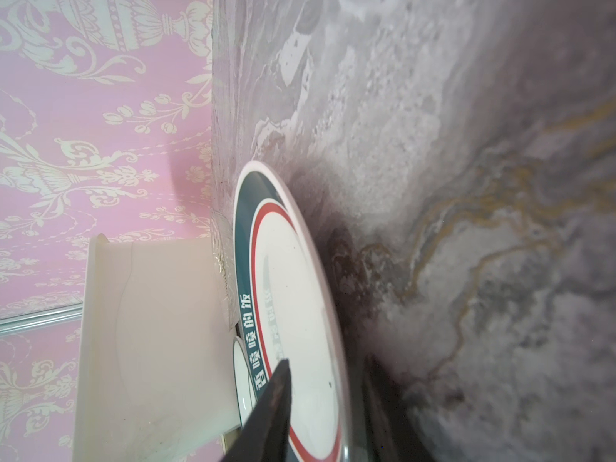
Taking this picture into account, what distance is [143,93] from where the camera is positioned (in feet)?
1.325

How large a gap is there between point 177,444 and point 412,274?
0.382m

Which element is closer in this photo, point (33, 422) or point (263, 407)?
point (263, 407)

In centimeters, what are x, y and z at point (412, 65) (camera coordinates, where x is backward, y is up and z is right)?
(-6.3, 3.9, 2.7)

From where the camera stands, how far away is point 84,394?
0.302 meters

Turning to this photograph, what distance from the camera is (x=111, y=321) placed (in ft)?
1.156

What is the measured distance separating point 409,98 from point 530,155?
33 millimetres

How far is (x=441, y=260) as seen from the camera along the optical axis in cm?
6.2

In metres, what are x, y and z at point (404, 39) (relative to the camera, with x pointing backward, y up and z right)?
(-0.064, 0.046, 0.025)

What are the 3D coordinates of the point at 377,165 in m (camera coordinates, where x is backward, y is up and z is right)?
(-0.079, 0.019, 0.022)

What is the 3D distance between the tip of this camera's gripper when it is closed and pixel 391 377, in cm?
2.5

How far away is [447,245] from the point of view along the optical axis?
0.197ft

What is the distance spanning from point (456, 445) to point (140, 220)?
73.1 centimetres

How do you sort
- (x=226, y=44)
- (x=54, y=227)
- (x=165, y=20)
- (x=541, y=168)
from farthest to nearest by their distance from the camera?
1. (x=54, y=227)
2. (x=165, y=20)
3. (x=226, y=44)
4. (x=541, y=168)

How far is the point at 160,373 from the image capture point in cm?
34.1

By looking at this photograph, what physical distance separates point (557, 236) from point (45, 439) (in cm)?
117.7

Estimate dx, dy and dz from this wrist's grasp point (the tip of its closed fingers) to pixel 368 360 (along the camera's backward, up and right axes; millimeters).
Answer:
(-1, 4, 17)

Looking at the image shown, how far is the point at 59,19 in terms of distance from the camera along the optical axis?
312 millimetres

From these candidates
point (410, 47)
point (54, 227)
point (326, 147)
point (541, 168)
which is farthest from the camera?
point (54, 227)

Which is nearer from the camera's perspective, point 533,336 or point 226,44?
point 533,336

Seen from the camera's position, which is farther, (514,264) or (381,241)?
(381,241)

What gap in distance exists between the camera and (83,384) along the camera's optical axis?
30.6 centimetres

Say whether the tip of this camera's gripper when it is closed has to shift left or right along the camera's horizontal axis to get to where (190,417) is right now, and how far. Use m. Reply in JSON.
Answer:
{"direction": "left", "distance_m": 0.148}

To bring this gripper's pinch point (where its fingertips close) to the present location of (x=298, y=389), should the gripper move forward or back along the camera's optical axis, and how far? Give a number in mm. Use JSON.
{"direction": "forward", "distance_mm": 55}

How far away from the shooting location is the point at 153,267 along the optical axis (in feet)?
1.348

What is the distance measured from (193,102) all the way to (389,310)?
46.9cm

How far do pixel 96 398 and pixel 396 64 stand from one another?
408 millimetres
